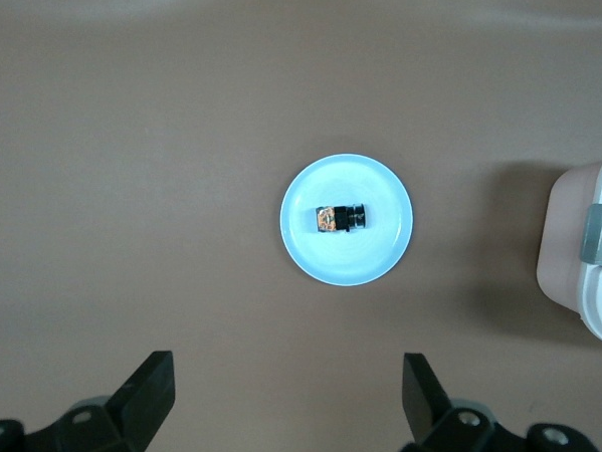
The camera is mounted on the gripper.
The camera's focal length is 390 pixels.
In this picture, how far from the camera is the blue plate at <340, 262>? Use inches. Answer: 22.2 inches.
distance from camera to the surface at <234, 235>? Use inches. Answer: 22.6 inches.
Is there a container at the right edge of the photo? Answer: Yes, there is one.
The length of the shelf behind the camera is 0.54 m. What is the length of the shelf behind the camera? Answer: The shelf behind the camera is 0.54 m long.
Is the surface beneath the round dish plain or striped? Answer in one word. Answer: Plain
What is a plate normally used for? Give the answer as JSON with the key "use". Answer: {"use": "serving or holding food"}
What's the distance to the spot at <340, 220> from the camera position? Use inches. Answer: 20.9 inches.
